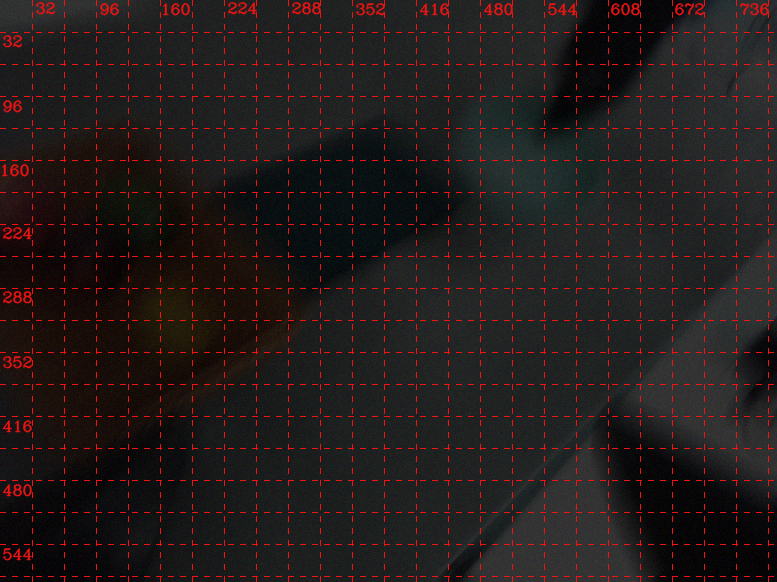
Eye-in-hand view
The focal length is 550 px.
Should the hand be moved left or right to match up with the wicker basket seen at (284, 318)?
left
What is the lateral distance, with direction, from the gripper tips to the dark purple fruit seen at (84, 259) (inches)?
left by 9.7
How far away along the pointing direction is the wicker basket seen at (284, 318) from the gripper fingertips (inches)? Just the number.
11.8
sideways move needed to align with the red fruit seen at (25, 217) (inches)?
left by 11.7
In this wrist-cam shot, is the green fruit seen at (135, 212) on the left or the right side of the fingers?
left
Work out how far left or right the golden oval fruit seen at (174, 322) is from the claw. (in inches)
left by 6.7
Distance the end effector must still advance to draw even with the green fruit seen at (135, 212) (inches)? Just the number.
14.2
